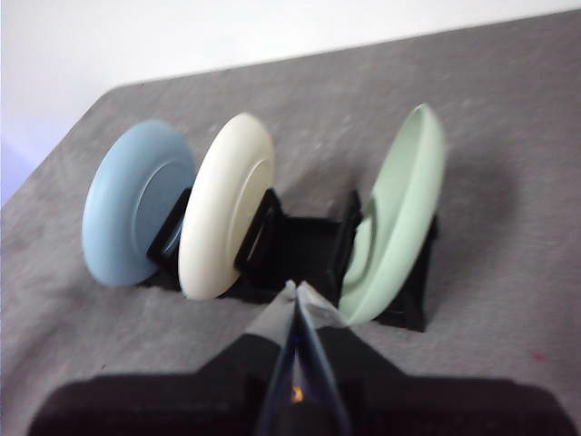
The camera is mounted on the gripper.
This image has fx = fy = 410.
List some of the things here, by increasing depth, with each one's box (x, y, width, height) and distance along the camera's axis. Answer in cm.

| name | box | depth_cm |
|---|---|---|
| green plate | [339, 104, 107, 220] | 26.2 |
| white plate | [178, 114, 96, 185] | 34.9 |
| blue plate | [82, 120, 113, 166] | 42.0 |

